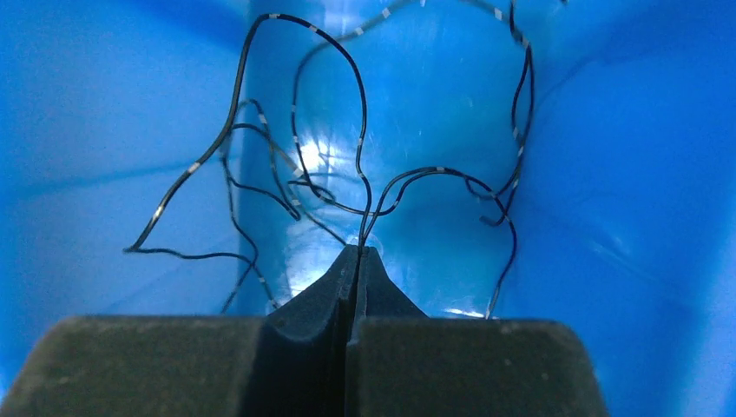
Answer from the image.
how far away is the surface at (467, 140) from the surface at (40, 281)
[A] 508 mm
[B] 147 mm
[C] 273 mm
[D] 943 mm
[B] 147 mm
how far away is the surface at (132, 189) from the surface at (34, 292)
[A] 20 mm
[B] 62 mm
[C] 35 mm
[C] 35 mm
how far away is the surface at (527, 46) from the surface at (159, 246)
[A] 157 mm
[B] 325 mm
[A] 157 mm
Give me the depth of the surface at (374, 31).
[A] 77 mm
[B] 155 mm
[B] 155 mm
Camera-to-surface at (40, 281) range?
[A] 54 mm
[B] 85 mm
[B] 85 mm
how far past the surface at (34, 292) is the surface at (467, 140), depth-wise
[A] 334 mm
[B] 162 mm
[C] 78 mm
[C] 78 mm
